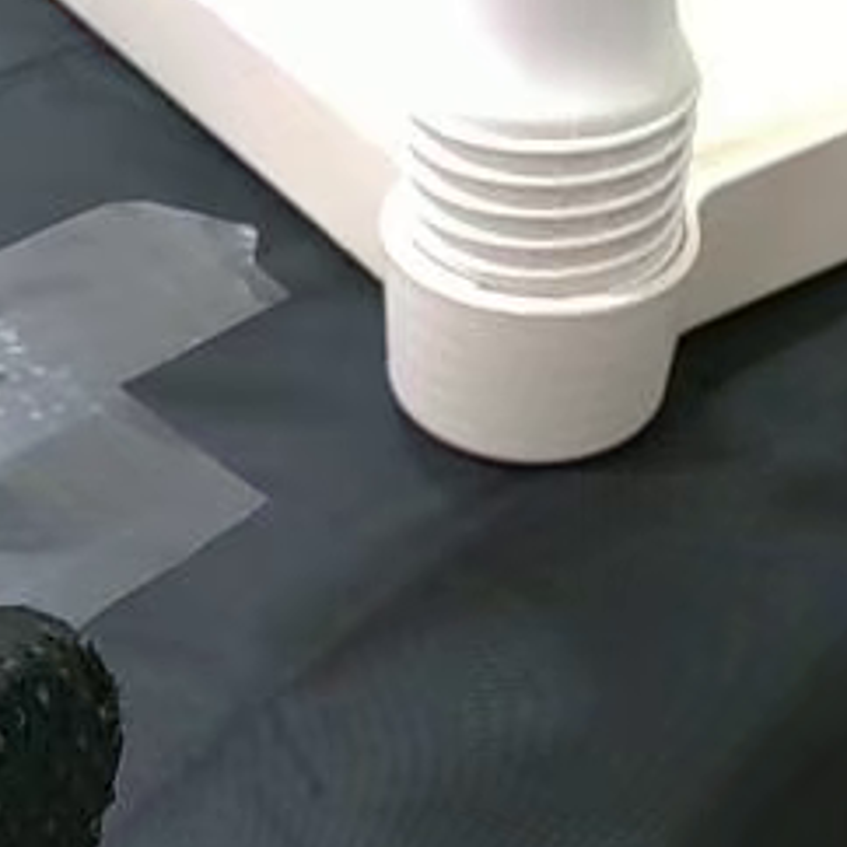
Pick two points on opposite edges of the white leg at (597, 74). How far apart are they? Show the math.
Real span ~ 4.3 cm
Opposite edges: (425, 70), (694, 77)
Span in pixels = sqrt((694 - 425)**2 + (77 - 70)**2) = 269 px
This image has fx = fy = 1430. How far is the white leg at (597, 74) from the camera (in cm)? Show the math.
Distance from the camera = focal length * real span / span in pixels = 1430 * 4.3 / 269 = 22.9 cm
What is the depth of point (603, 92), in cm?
21.9
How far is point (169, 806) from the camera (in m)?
0.194
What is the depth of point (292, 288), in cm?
28.3
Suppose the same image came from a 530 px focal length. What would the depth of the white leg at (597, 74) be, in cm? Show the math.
Distance from the camera = focal length * real span / span in pixels = 530 * 4.3 / 269 = 8.5 cm
